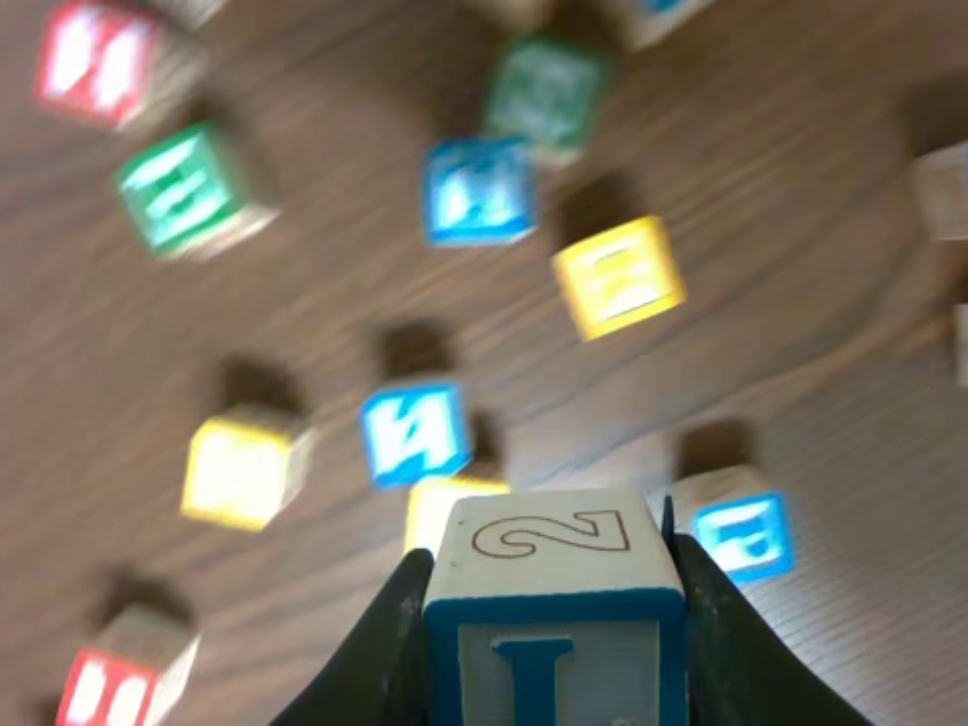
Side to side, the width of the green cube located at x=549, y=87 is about 0.032m.
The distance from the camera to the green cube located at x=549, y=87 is 0.200m.
